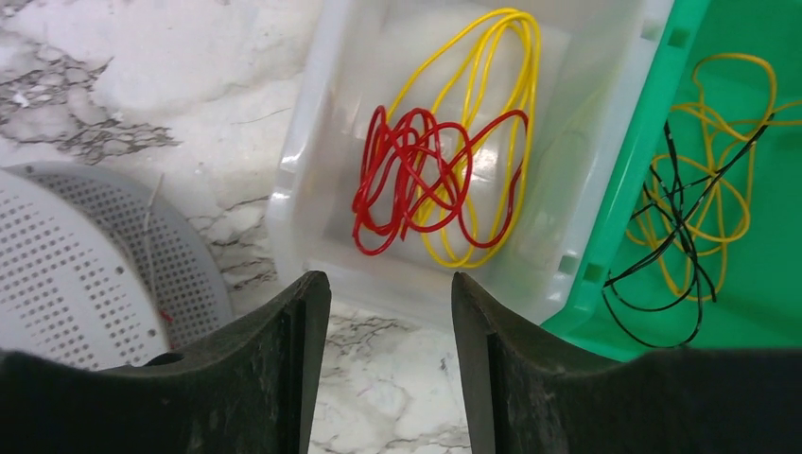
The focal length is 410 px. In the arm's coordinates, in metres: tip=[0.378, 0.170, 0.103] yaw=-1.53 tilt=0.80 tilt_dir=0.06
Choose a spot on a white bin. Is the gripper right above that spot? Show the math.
White bin: at (602, 33)
Where the gripper would land: (399, 251)
Error right in the image ≈ 0.091 m
Error up in the image ≈ 0.099 m
Image right, in the arm's axes = (cos(yaw), sin(yaw)) = (cos(-1.53), sin(-1.53)) = (0.041, -0.999)
Image up, in the arm's axes = (-sin(yaw), cos(yaw)) = (0.999, 0.041)
Move = error right × image right + error up × image up = 0.091 × (0.041, -0.999) + 0.099 × (0.999, 0.041) = (0.103, -0.087) m
New position = tip + move = (0.378, 0.170) + (0.103, -0.087) = (0.481, 0.083) m
Length of the move = √(0.103² + (-0.087)²) = 0.135 m
Lined up (within 0.02 m)? 0.135 ≥ 0.02, so no
